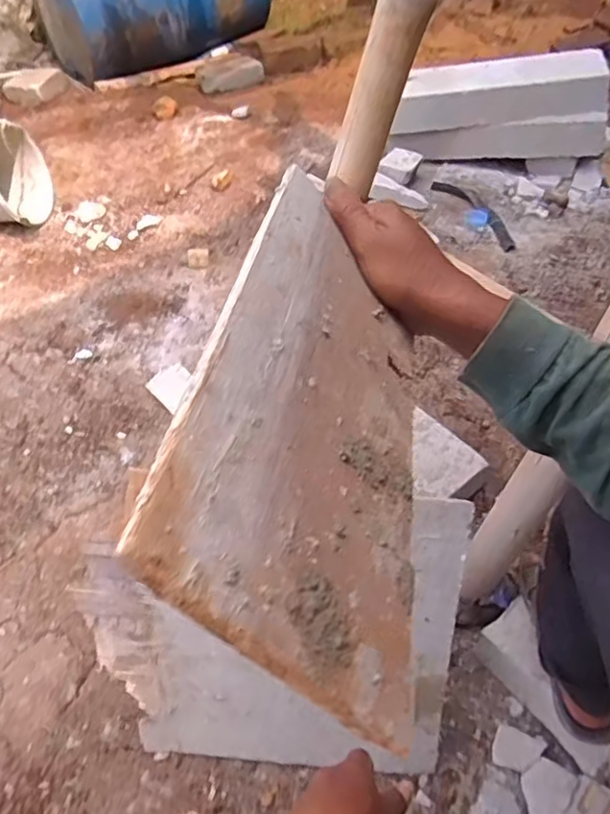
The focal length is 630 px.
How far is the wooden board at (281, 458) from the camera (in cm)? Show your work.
Edges: (295, 168), (295, 689)
True size ≈ 26.6 cm
Size in pixels = 689 - 168 = 521 px
Distance from the camera = focal length × true size / size in pixels = 630 × 26.6 / 521 = 32.2 cm
